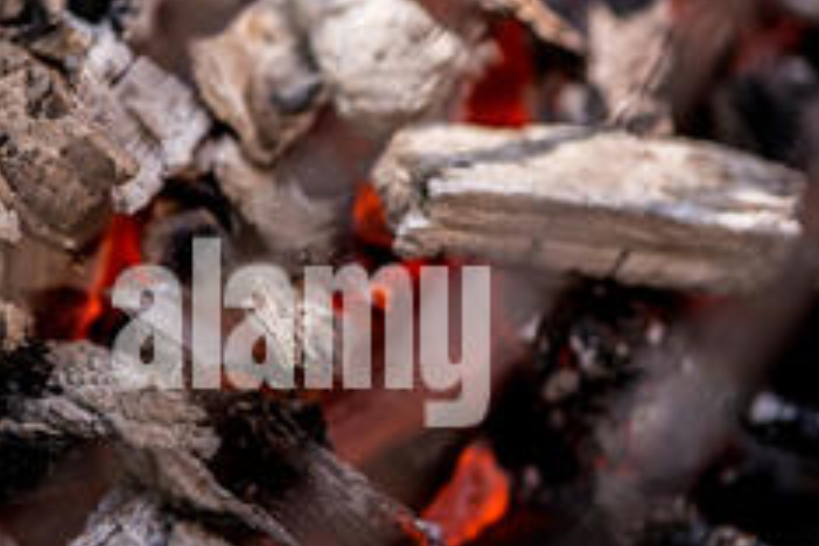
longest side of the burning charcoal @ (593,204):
8 cm.
